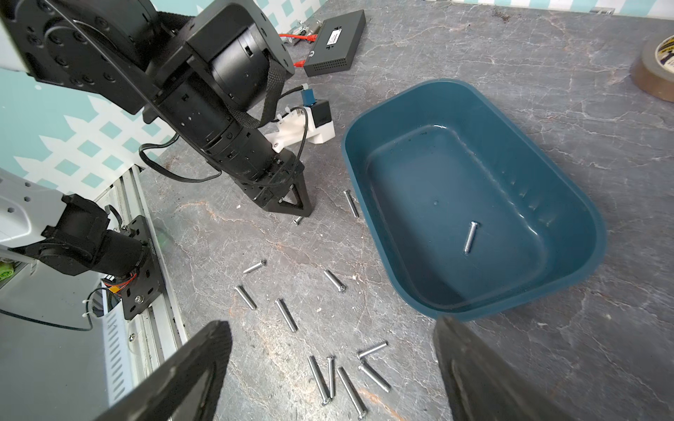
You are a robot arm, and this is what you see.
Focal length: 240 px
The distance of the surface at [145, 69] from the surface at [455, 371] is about 262 millimeters.
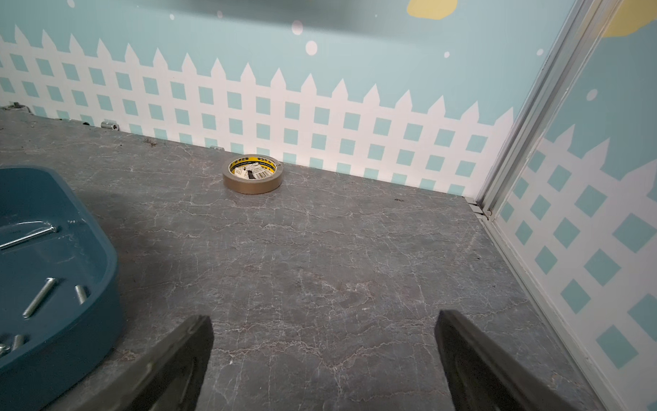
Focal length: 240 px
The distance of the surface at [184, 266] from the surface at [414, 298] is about 255 millimeters.
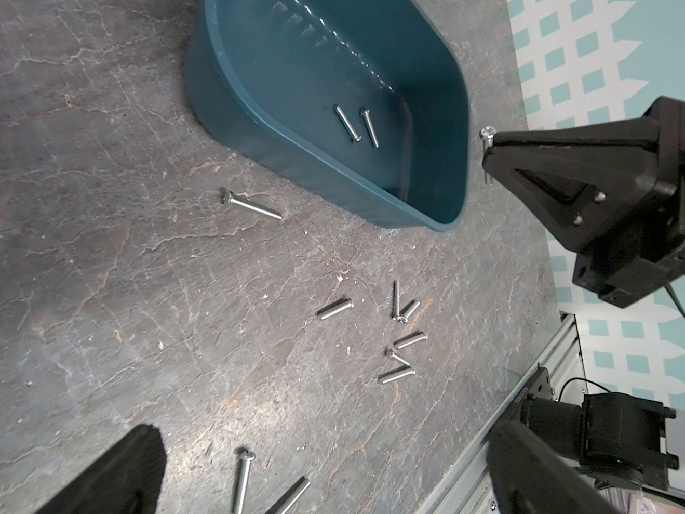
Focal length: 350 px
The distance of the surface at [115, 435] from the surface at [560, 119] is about 792 millimeters.
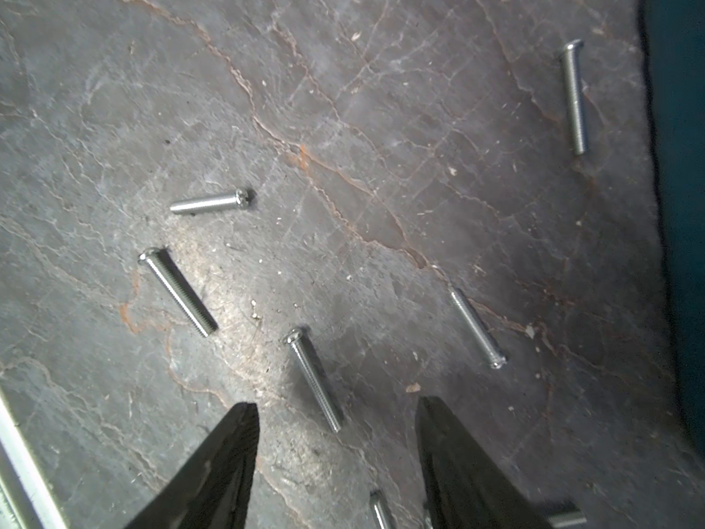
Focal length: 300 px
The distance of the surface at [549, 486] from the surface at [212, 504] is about 138 millimeters.
